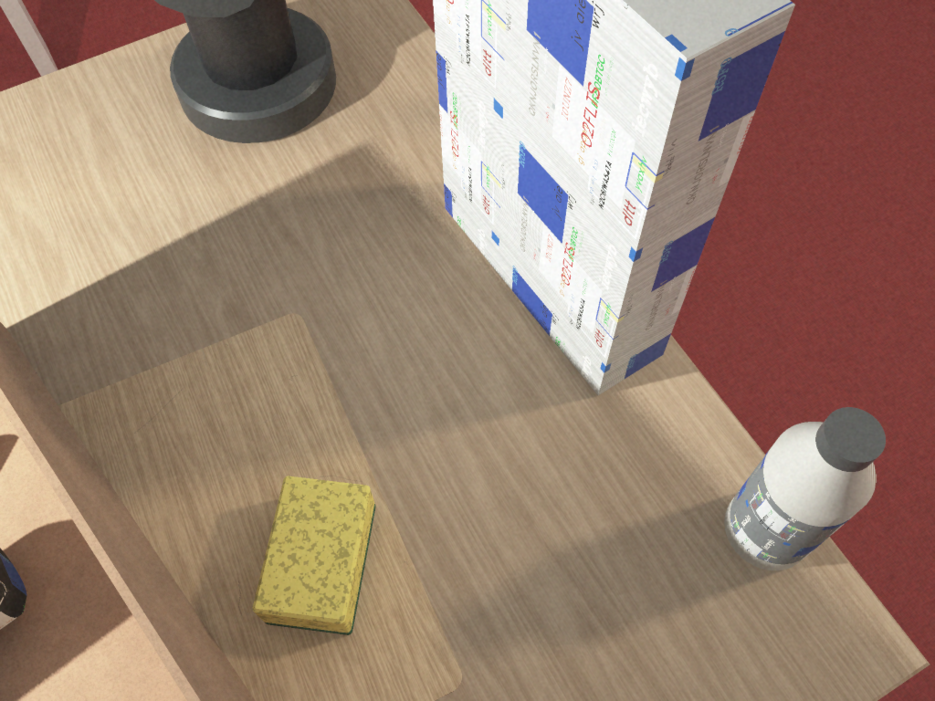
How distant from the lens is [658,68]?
370 mm

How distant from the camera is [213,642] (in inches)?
20.82

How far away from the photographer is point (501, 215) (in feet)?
1.99

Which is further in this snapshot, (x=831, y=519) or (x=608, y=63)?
(x=831, y=519)

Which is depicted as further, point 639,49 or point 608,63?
point 608,63

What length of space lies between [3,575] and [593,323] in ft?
1.28

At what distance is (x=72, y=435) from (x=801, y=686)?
0.48m

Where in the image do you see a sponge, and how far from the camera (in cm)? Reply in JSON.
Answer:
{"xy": [316, 556], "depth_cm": 53.0}

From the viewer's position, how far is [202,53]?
2.299 feet

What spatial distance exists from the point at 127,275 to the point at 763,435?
1.04m

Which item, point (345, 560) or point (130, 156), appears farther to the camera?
point (130, 156)

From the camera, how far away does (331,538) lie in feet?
1.75

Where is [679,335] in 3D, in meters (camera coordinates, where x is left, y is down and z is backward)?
(-0.358, -0.025, -1.486)

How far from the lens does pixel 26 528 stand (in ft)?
1.89

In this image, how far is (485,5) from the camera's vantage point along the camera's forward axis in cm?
47.3

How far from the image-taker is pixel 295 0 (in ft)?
2.70

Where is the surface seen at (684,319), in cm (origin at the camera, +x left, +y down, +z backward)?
(-37.0, -5.4, -150.1)

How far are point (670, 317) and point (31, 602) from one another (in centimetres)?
44.7
